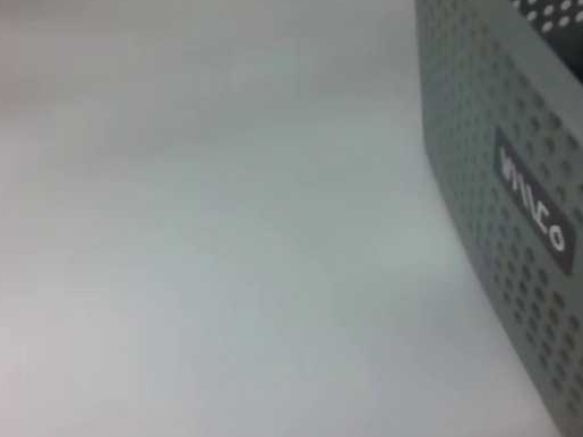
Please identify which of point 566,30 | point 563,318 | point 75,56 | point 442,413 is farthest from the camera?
point 75,56

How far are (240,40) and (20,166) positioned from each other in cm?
17.9

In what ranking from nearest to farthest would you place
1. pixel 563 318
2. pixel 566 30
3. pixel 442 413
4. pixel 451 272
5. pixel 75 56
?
pixel 563 318, pixel 442 413, pixel 451 272, pixel 566 30, pixel 75 56

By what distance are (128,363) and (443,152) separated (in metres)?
0.185

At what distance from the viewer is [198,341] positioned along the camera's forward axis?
1.102 ft

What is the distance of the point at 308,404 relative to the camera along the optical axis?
303mm

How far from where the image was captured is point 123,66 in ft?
1.672

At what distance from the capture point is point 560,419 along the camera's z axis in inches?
10.55

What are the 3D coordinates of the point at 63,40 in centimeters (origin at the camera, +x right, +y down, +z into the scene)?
(-18.0, -14.1, 54.8)

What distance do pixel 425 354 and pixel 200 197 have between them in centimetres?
16.5

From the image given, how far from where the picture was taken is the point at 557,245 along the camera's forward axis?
220mm

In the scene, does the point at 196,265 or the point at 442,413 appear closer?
the point at 442,413

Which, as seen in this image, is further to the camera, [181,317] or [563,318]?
[181,317]

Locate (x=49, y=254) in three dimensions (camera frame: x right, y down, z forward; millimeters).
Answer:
(-139, 21, 393)

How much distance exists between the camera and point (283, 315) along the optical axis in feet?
1.106

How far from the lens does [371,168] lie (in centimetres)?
39.5

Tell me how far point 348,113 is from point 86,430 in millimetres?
239

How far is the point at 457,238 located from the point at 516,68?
15.5cm

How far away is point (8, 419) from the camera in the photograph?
12.78 inches

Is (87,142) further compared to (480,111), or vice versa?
(87,142)

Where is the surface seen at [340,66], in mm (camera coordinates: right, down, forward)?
(32, -102, 464)

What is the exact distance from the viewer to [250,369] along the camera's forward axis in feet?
1.050

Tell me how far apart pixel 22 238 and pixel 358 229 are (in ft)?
0.654
